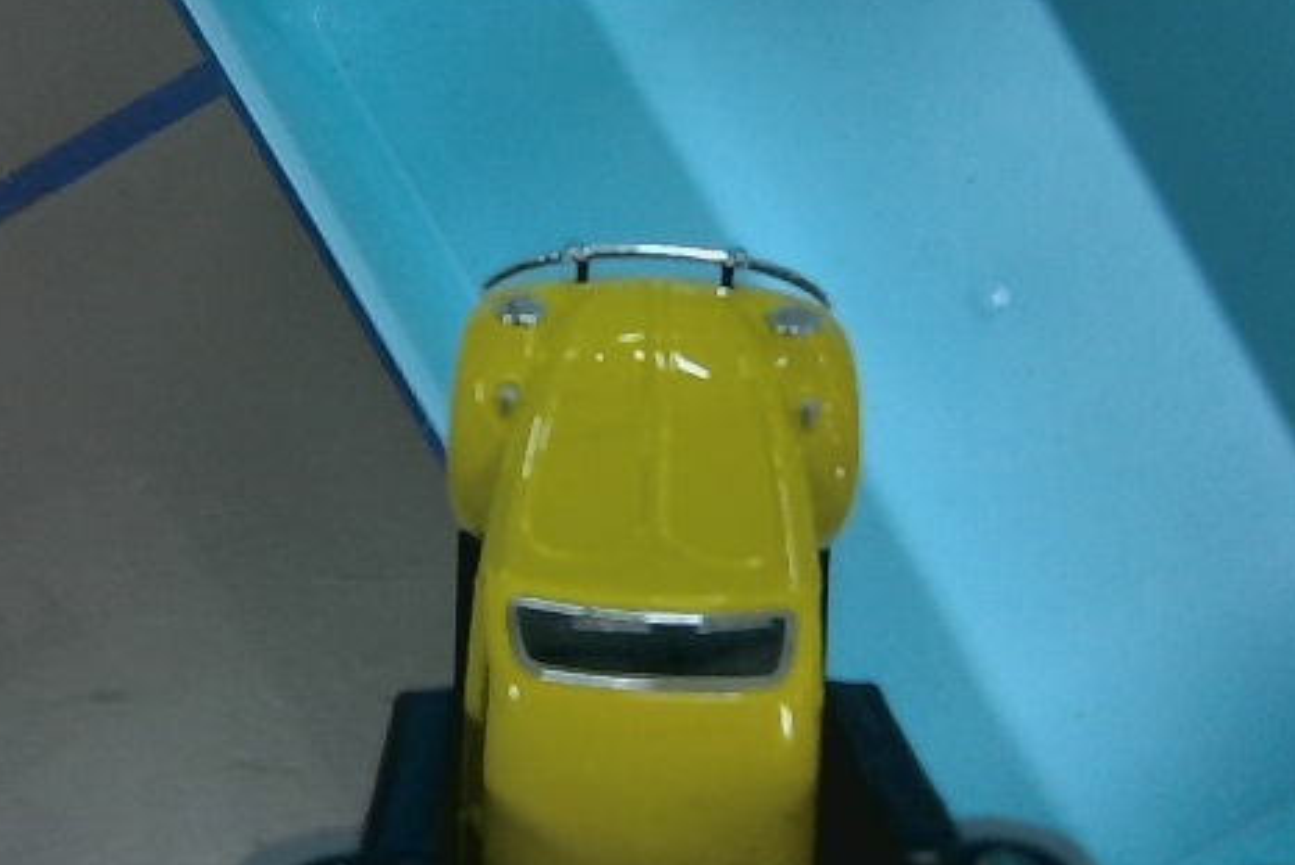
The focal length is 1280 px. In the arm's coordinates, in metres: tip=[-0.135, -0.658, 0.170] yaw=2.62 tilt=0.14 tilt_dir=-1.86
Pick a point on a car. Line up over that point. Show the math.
Car: at (646, 602)
Where the gripper would land: (637, 769)
Error right in the image ≈ 0.000 m
Error up in the image ≈ 0.026 m
Image right, in the arm's axes = (cos(yaw), sin(yaw)) = (cos(2.62), sin(2.62)) = (-0.867, 0.498)
Image up, in the arm's axes = (-sin(yaw), cos(yaw)) = (-0.498, -0.867)
Move = error right × image right + error up × image up = 0.000 × (-0.867, 0.498) + 0.026 × (-0.498, -0.867) = (-0.013, -0.023) m
New position = tip + move = (-0.135, -0.658) + (-0.013, -0.023) = (-0.148, -0.681) m
Distance to move = √((-0.013)² + (-0.023)²) = 0.026 m
Lined up already (within 0.02 m)? 0.026 ≥ 0.02, so no
